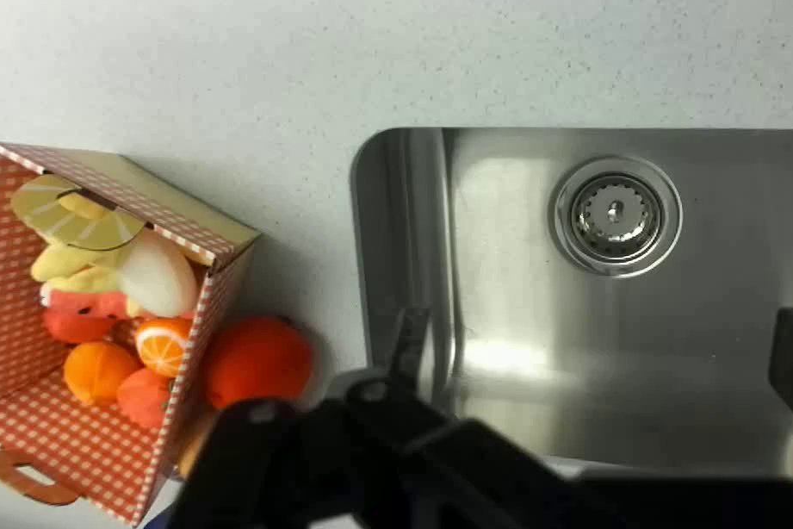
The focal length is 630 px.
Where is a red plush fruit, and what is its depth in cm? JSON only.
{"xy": [257, 355], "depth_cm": 46.7}
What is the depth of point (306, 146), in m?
0.472
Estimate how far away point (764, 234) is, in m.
0.559
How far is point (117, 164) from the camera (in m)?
0.487
